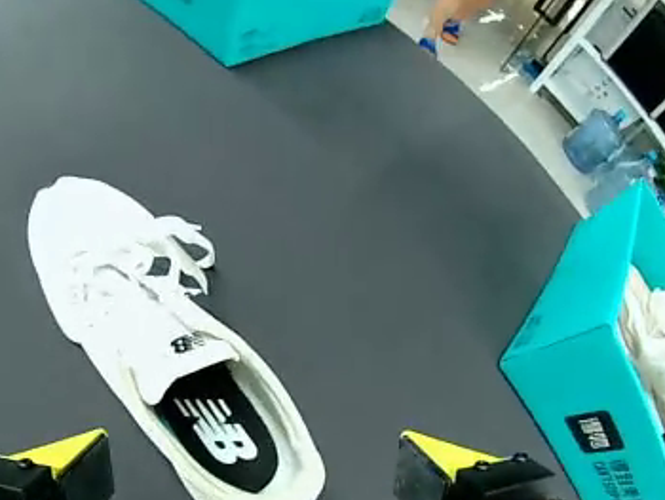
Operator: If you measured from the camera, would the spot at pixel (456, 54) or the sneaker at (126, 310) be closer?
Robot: sneaker at (126, 310)
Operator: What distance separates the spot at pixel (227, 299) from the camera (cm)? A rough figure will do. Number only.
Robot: 30
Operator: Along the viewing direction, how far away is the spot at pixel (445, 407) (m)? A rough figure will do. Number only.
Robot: 0.33
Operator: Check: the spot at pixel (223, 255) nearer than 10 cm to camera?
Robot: Nope
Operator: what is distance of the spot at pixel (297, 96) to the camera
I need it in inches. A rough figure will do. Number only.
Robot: 17
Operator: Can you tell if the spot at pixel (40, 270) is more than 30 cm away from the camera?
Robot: Nope
